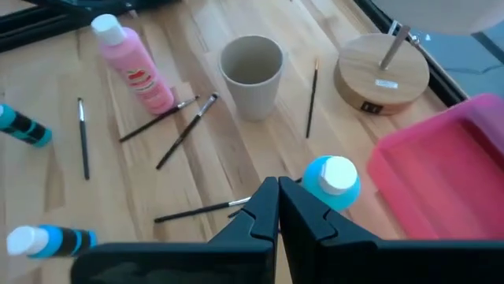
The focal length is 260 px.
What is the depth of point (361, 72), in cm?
39.8
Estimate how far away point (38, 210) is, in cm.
36.2
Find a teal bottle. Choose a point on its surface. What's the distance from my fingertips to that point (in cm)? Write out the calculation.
Where the fingertips would meet: pixel (282, 185), depth ≈ 10.9 cm
Teal bottle: pixel (335, 181), depth ≈ 19.8 cm
Ahead = object depth - fingertip depth = 19.8 - 10.9 = 8.9 cm
Right of the fingertips ≈ 5.0 cm
Down from the fingertips ≈ 1.1 cm
Total distance = √(ahead² + right² + down²) = √(8.9² + 5.0² + 1.1²) = 10.3 cm
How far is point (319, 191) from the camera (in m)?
0.214
